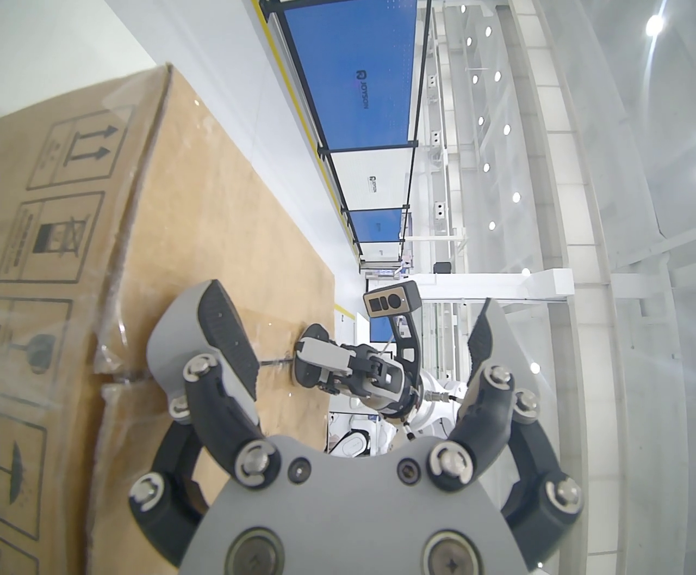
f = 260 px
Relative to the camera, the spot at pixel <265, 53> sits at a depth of 171.3 cm.
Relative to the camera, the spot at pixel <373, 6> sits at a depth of 163.3 cm.
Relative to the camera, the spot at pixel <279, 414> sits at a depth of 20.0 cm.
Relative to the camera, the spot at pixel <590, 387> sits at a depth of 385.4 cm.
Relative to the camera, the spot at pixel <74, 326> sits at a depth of 6.9 cm.
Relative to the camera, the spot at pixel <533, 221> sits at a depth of 468.7 cm.
